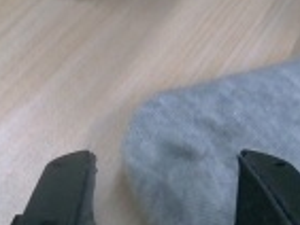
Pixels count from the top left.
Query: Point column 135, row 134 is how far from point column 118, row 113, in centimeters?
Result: 1.3 centimeters
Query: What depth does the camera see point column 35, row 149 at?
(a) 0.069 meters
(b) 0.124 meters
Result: b
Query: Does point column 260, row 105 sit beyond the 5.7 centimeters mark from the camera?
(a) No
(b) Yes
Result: b
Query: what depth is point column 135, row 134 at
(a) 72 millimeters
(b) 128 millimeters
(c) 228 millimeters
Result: b
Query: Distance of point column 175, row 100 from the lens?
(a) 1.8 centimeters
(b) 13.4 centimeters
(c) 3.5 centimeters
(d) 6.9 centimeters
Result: b
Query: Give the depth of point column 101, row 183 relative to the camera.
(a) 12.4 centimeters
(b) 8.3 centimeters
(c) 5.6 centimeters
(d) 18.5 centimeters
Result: a
